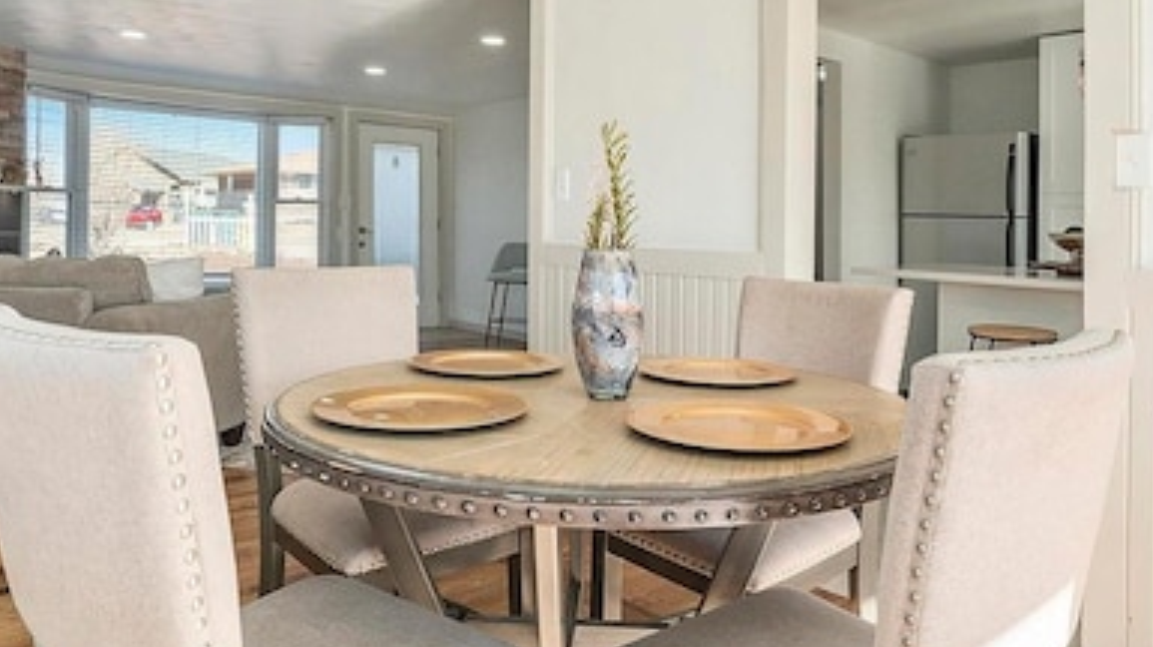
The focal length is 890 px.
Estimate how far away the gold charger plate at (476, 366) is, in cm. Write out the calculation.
Opposite edges: (409, 364), (561, 364)
Physical size ≈ 31.7 cm
Size in the image = 561 - 409 = 152 px
Depth = focal length · physical size / size in the image = 890 · 31.7 / 152 = 185.6 cm
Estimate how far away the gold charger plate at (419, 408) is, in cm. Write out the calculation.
Opposite edges: (311, 410), (528, 410)
Physical size ≈ 34.6 cm
Size in the image = 528 - 311 = 217 px
Depth = focal length · physical size / size in the image = 890 · 34.6 / 217 = 141.9 cm
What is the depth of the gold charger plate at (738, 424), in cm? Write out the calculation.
Opposite edges: (627, 424), (851, 431)
Physical size ≈ 33.5 cm
Size in the image = √((851 - 627)² + (431 - 424)²) = 224 px
Depth = focal length · physical size / size in the image = 890 · 33.5 / 224 = 133.1 cm
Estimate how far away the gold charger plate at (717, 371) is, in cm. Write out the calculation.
Opposite edges: (638, 370), (796, 376)
Physical size ≈ 31.9 cm
Size in the image = √((796 - 638)² + (376 - 370)²) = 158 px
Depth = focal length · physical size / size in the image = 890 · 31.9 / 158 = 179.7 cm
